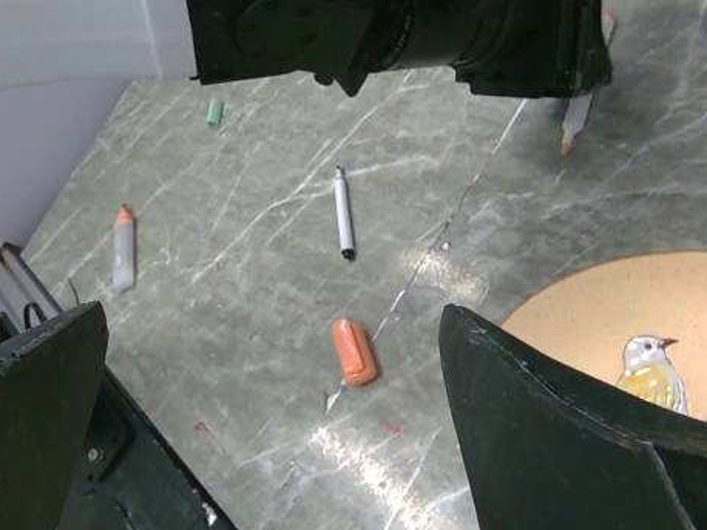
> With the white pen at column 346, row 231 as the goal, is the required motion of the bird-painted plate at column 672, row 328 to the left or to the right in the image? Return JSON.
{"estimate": "left"}
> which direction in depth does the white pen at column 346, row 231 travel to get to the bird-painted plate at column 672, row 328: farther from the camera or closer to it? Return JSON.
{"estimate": "closer"}
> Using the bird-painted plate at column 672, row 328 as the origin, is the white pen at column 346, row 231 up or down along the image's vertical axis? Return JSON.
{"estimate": "up"}
